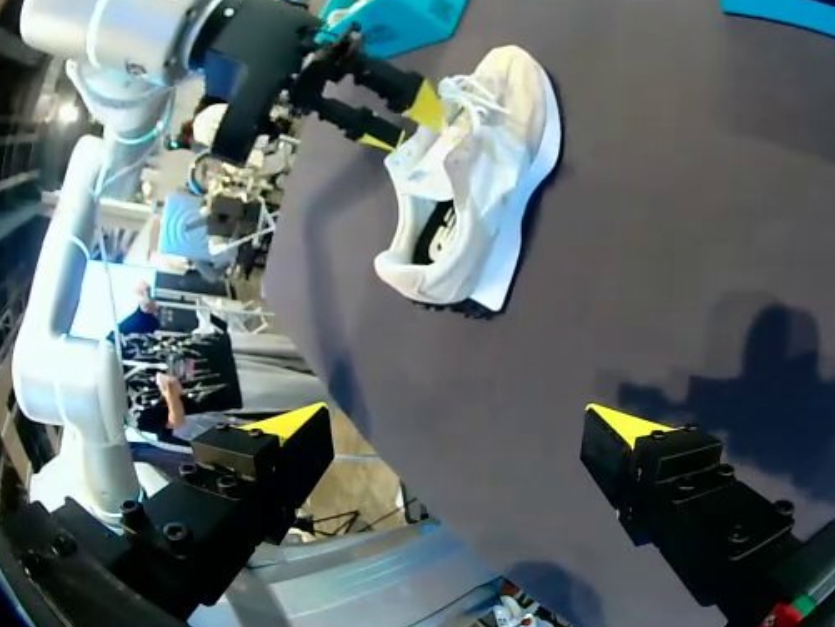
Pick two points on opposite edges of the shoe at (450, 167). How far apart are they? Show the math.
True size ≈ 13.0 cm
Edge pixels: (397, 148), (530, 198)
Apparent size = √((530 − 397)² + (198 − 148)²) = 142 px
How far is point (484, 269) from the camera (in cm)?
30.1
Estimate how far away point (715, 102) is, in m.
0.210
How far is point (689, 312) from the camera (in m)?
0.226
